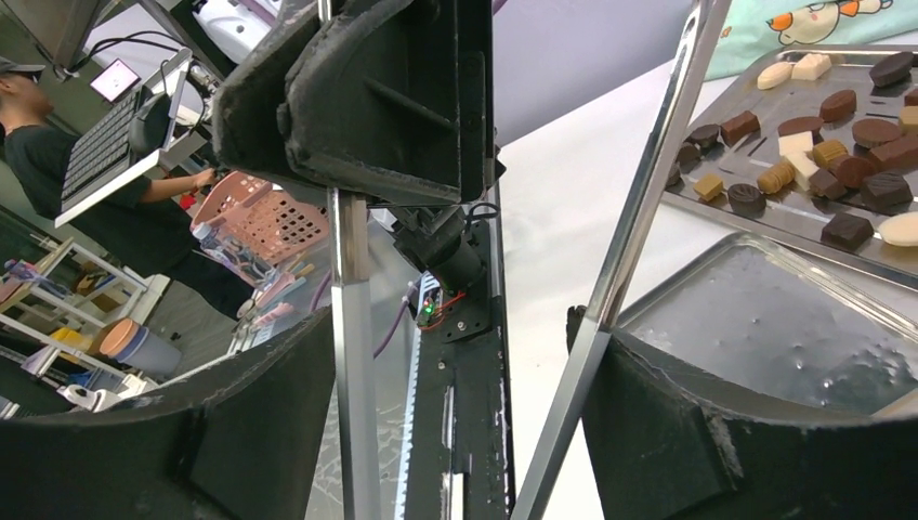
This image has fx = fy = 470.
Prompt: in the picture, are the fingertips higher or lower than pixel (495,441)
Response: In the picture, the fingertips appear higher than pixel (495,441).

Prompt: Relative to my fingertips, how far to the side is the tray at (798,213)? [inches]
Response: Probably 12.5 in right.

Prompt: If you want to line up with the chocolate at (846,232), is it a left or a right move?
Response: For the chocolate at (846,232), it's right.

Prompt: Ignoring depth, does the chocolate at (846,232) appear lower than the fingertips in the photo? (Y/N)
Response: N.

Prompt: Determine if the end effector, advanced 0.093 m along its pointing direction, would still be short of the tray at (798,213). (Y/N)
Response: Y

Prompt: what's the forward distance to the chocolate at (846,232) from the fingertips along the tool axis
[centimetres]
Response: It's 17.8 cm.

